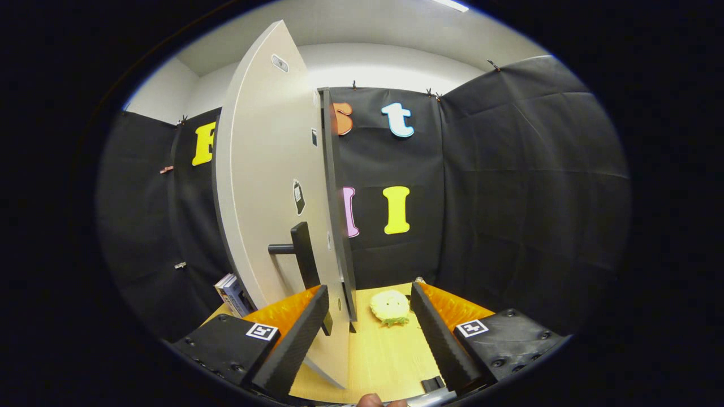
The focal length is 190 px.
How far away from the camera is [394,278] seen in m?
1.046

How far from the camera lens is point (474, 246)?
0.848 metres

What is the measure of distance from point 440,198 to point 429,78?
97.8cm

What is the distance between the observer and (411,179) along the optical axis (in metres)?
0.974

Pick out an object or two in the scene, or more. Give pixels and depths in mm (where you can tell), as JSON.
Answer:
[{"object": "pale grey cabinet door", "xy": [266, 186]}, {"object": "ceiling strip", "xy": [451, 4]}, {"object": "yellow fluffy slipper", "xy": [390, 307], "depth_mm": 622}, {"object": "light wooden table", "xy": [379, 362]}]

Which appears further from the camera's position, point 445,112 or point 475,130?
point 445,112

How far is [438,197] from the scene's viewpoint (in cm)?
100.8

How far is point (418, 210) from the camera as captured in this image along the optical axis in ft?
3.293

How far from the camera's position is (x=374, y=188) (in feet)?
3.136

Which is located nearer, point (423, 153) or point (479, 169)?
point (479, 169)

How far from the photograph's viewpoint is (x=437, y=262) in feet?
3.504

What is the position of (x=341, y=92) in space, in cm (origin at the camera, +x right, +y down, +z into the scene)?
(-14.2, -77.5, 85.2)

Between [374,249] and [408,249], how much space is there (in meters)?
0.196

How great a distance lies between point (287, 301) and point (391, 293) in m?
0.704

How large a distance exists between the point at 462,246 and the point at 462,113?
0.852 meters

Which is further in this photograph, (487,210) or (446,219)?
(446,219)

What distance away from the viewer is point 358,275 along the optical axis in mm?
1015

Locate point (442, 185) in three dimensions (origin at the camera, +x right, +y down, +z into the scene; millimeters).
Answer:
(442, -171, 1001)
